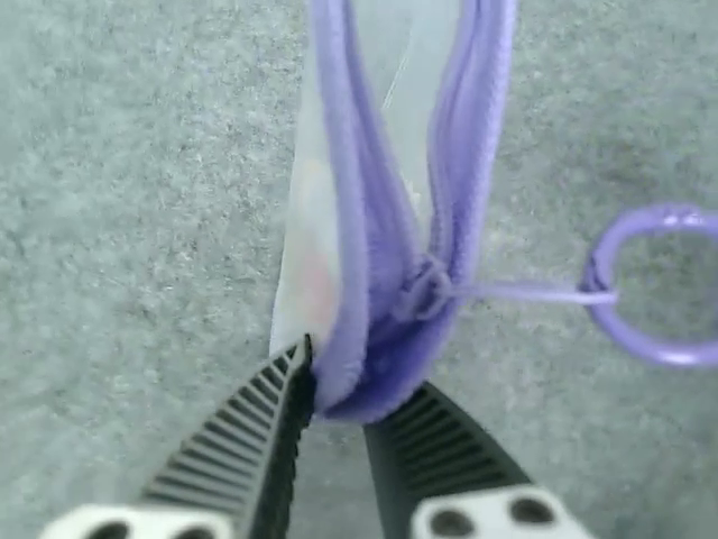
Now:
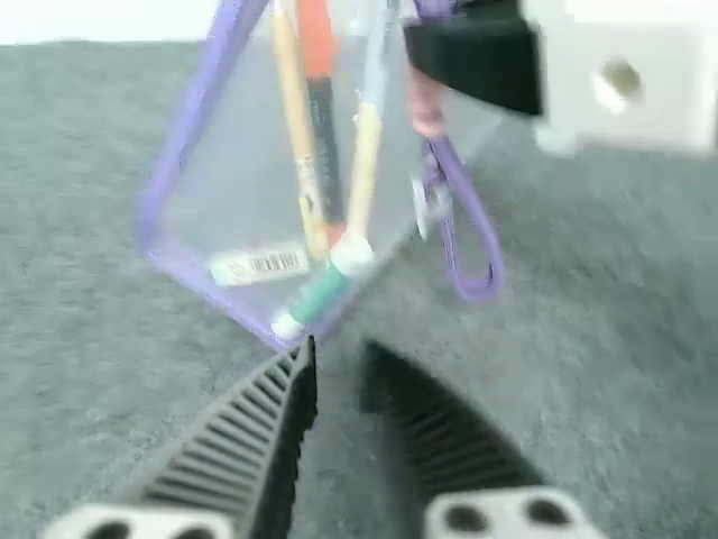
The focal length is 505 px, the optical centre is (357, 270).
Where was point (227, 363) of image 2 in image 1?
[181, 330]
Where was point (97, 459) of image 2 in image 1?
[40, 428]
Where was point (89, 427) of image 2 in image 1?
[30, 392]
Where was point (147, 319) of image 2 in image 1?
[92, 269]
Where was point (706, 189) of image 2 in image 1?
out of view
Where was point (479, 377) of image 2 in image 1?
[453, 366]
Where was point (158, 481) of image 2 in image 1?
on the gripper
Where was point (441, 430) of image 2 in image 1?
on the gripper
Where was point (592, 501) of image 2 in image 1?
hidden
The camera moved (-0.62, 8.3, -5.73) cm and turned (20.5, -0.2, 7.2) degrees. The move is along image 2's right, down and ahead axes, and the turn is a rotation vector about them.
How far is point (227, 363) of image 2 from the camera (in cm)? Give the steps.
Same point in image 1: (181, 330)
Lens distortion: small
Corrected for the turn = (181, 330) rotated by (-20.5, 0.2, -7.2) degrees = (183, 555)
Parallax in y = 555 - 363 = 192 px
Pixels from centre = 555 - 270 = 285 px
Depth = (focal length × move down - pixels from centre × move ahead) / parallax = (505 × 8.3 - 285 × (-5.73)) / 192 = (4191.5 - (-1633.05)) / 192 = 5824.55 / 192 = 30.3 cm
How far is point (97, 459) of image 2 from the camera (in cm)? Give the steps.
Same point in image 1: (40, 428)
Lens distortion: small
Corrected for the turn = (40, 428) rotated by (-20.5, 0.2, -7.2) degrees = (11, 714)
Parallax in y = 714 - 459 = 255 px
Pixels from centre = 714 - 270 = 444 px
Depth = (focal length × move down - pixels from centre × move ahead) / parallax = (505 × 8.3 - 444 × (-5.73)) / 255 = (4191.5 - (-2544.12)) / 255 = 6735.62 / 255 = 26.4 cm
